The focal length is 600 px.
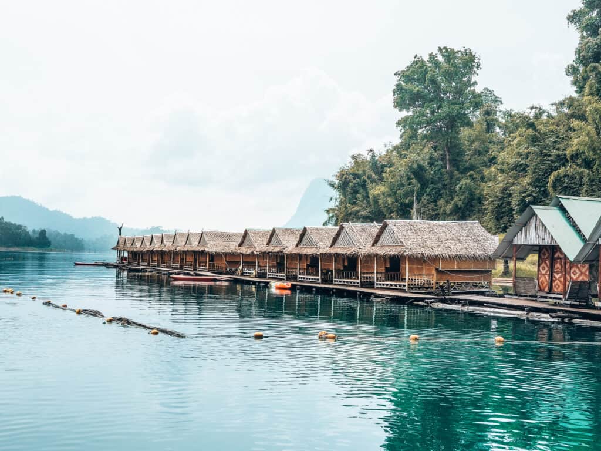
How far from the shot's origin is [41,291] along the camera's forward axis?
42.9 meters

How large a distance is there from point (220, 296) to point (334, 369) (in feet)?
77.4

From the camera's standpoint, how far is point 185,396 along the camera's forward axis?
47.9 ft

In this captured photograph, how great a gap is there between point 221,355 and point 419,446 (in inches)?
355

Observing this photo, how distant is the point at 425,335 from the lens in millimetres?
24438

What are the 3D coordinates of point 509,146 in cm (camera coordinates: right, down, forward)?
(2203, -831, 6316)

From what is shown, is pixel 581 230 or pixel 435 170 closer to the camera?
pixel 581 230

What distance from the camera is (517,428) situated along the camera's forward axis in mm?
12703

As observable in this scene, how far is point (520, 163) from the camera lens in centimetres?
5612

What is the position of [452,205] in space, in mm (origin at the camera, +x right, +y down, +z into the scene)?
(17593, -2280, 69562)

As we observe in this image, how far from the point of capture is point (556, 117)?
57.8 m

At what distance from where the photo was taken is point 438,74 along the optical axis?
7819cm

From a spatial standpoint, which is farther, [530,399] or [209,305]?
[209,305]

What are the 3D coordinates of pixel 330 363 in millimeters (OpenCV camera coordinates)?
(913, 4237, 18469)

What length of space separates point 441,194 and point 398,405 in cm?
6065

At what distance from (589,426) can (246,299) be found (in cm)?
2736

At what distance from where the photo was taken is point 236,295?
4191 centimetres

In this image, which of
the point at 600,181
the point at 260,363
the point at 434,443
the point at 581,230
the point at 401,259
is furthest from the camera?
the point at 600,181

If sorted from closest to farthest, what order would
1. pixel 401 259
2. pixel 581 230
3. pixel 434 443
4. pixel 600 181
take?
pixel 434 443, pixel 581 230, pixel 401 259, pixel 600 181

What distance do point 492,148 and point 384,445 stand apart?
6682cm

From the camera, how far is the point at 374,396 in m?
14.8

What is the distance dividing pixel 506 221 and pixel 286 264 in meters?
21.5

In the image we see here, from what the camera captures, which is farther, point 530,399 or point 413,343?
point 413,343
